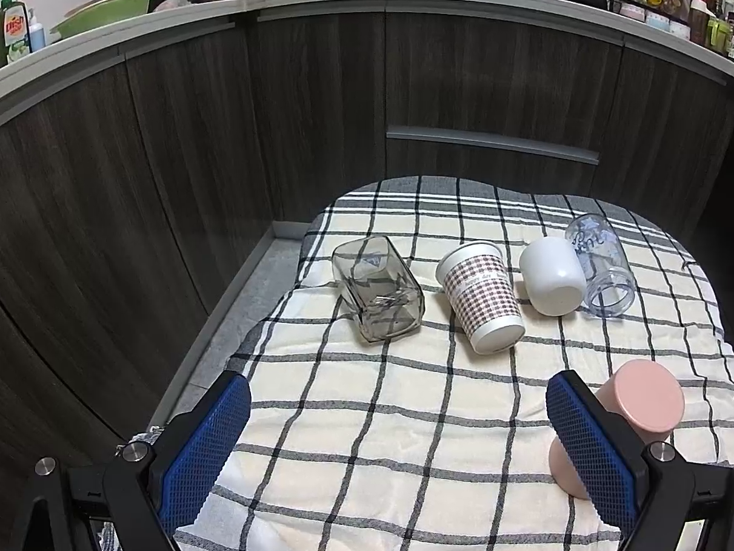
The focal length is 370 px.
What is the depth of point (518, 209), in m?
0.540
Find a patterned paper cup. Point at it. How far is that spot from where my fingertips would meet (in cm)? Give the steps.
Where the fingertips would meet: at (397, 367), depth ≈ 13.1 cm
Patterned paper cup: at (474, 278), depth ≈ 33.9 cm
Forward = object depth − fingertip depth = 33.9 − 13.1 = 20.8 cm
Right of the fingertips ≈ 7.1 cm
Down from the fingertips ≈ -2.7 cm
Total distance = √(forward² + right² + down²) = √(20.8² + 7.1² + (-2.7)²) = 22.1 cm
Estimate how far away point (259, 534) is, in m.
0.204
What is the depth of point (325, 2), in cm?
72.2
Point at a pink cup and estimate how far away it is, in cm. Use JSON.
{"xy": [643, 390], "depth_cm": 18.8}
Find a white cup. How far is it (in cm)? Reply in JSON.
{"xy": [555, 283], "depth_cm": 34.7}
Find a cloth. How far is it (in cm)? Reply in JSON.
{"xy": [383, 500], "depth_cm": 23.5}
